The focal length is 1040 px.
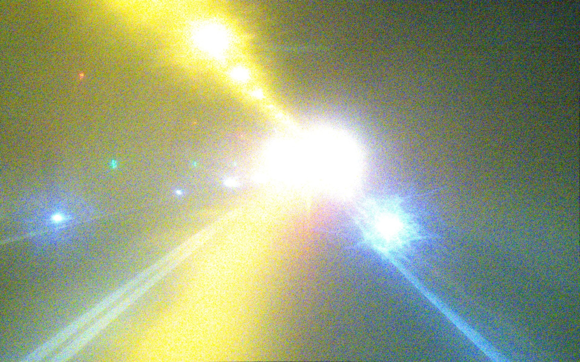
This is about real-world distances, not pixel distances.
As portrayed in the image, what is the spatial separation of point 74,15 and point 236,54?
32.6 ft

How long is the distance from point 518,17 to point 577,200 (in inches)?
149

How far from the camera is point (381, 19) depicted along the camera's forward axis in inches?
990

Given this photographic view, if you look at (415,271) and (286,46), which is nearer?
(415,271)

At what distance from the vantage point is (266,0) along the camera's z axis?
22.6m

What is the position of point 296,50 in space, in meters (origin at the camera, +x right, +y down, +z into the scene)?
(0.27, -4.03, 33.18)

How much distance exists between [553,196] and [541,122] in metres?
1.38

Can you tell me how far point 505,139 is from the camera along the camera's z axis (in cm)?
1683

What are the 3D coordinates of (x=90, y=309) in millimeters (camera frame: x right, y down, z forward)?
(-1957, 1300, 10233)

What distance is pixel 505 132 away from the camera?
17177 mm

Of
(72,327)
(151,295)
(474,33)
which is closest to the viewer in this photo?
(72,327)

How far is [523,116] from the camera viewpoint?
50.6ft

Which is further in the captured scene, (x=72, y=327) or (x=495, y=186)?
(x=495, y=186)

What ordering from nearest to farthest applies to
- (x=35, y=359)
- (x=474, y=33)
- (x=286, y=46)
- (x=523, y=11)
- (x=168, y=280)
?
1. (x=35, y=359)
2. (x=168, y=280)
3. (x=523, y=11)
4. (x=474, y=33)
5. (x=286, y=46)

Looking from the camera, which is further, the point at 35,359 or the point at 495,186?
the point at 495,186

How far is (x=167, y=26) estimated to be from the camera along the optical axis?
1061 inches

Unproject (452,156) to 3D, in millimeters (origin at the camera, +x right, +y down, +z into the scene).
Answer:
(3688, -458, 23142)

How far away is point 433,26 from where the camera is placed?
22526 millimetres

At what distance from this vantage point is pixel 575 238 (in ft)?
40.0

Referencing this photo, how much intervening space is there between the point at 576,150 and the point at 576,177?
0.38m

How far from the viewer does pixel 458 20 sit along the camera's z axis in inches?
772

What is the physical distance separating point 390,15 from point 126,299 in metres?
14.8

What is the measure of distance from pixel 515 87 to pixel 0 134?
1374cm
